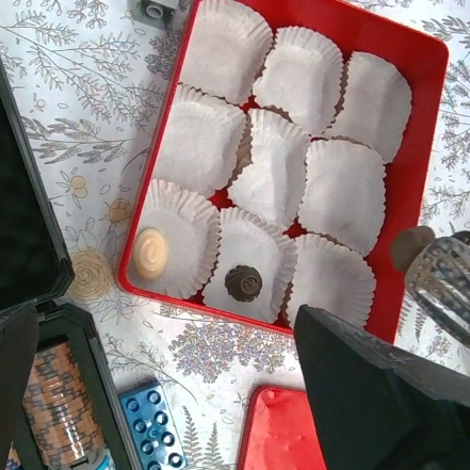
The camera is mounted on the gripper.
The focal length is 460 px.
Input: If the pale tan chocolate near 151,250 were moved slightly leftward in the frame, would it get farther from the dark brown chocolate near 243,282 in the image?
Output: yes
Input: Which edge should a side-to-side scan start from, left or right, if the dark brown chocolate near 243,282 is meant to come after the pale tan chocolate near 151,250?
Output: left
